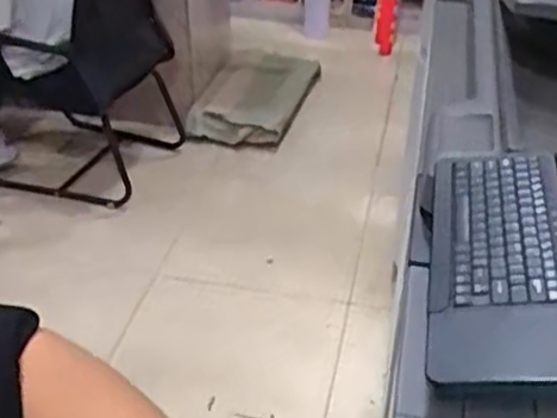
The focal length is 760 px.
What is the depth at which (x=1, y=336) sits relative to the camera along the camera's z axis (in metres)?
0.36

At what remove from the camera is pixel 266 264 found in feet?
8.97

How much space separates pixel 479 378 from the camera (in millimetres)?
579

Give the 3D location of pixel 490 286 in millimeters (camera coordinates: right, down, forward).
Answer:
(187, 68, 664)

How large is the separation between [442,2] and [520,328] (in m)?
1.15

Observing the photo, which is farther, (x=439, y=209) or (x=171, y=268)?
(x=171, y=268)

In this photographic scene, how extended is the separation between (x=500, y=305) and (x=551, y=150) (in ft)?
0.87

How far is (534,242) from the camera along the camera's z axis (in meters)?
0.70

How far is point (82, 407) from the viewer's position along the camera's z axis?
355 mm

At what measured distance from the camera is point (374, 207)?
110.97 inches

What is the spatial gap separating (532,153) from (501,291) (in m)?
0.23

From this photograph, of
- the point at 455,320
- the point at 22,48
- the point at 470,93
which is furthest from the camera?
the point at 22,48

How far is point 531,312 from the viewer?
0.63 metres

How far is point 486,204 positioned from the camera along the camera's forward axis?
30.44 inches

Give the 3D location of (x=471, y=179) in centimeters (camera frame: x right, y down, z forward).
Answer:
(20.9, -3.2, 81.3)

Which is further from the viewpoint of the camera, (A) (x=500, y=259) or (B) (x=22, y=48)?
(B) (x=22, y=48)

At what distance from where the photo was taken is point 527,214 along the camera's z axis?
74.1cm

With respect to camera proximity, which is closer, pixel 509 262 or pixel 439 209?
pixel 509 262

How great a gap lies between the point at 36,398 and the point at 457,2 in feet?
4.72

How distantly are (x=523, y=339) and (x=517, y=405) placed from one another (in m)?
0.13

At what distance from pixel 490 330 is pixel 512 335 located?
0.02 meters

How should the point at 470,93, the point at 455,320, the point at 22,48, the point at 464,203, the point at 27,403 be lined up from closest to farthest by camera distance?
the point at 27,403 → the point at 455,320 → the point at 464,203 → the point at 470,93 → the point at 22,48

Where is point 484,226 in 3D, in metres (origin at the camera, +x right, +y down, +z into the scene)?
(0.203, 0.018, 0.738)
